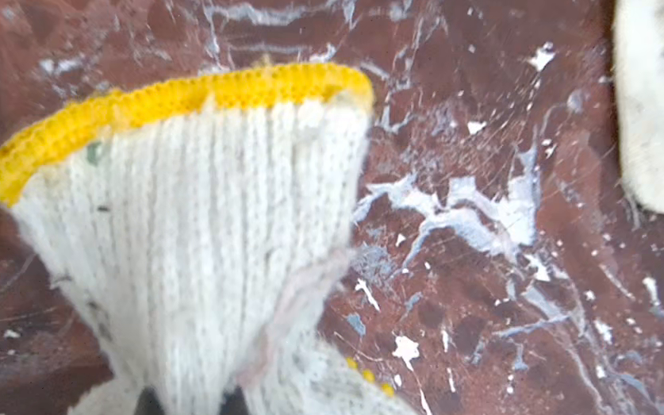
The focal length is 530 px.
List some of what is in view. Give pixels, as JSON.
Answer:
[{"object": "glove", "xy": [187, 216]}]

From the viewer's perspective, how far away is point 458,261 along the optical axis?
0.240 meters

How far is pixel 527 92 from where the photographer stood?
0.268 metres

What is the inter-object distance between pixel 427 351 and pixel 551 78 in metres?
0.133

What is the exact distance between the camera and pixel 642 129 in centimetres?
27.1

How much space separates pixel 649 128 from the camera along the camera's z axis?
0.890 feet

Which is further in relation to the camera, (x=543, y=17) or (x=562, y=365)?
(x=543, y=17)

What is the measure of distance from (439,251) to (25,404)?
0.167 meters

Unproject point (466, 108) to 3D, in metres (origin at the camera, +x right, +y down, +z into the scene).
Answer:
(0.057, -0.043, 0.257)

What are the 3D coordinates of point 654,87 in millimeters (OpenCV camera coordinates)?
(140, -54, 280)

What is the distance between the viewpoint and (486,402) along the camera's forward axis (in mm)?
232

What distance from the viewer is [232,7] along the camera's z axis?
9.13 inches

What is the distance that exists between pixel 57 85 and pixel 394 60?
15.1 cm

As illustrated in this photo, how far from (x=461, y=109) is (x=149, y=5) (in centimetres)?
14.6

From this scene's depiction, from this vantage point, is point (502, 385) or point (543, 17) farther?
point (543, 17)

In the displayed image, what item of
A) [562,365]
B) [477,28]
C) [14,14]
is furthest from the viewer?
[477,28]

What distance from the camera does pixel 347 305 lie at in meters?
0.222

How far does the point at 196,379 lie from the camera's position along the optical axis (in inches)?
3.52
